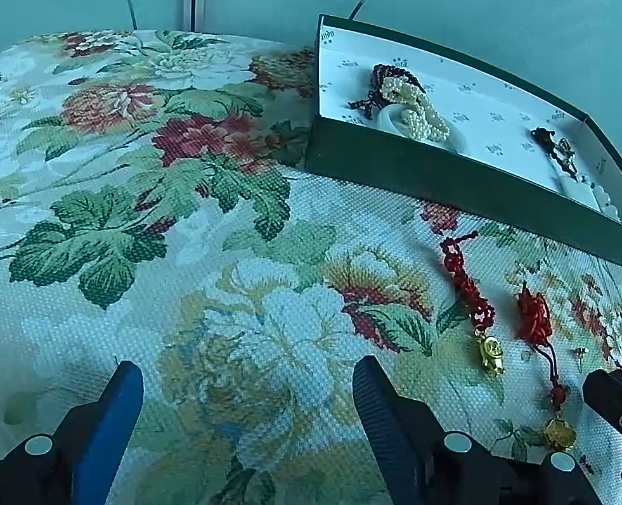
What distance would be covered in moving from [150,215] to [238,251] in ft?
0.15

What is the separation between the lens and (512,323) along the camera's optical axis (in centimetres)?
17.8

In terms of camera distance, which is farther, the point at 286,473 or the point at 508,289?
the point at 508,289

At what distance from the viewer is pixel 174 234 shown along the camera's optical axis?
16.5cm

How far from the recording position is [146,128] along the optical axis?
0.696ft

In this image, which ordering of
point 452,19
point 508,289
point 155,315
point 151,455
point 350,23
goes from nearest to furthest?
point 151,455
point 155,315
point 508,289
point 350,23
point 452,19

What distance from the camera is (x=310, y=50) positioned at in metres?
0.34

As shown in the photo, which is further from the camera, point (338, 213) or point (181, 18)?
point (181, 18)

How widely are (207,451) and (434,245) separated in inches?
5.79

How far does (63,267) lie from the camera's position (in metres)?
0.14

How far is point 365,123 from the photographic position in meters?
0.26

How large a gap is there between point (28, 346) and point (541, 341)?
0.23 m

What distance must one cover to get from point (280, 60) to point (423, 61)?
0.476 feet

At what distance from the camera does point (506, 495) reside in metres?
0.07

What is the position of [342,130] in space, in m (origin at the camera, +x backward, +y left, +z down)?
(-0.188, -0.017, -0.060)

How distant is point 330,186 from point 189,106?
0.11m

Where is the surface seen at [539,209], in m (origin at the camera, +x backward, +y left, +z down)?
(-0.212, -0.144, -0.028)

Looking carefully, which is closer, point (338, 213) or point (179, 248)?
point (179, 248)

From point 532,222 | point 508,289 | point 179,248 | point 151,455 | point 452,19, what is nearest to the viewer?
point 151,455

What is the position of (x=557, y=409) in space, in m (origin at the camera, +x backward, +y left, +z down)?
(-0.151, -0.124, 0.073)

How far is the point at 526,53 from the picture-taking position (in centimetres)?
36.1

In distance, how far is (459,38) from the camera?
0.36m

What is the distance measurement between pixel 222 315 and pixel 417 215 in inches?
4.77
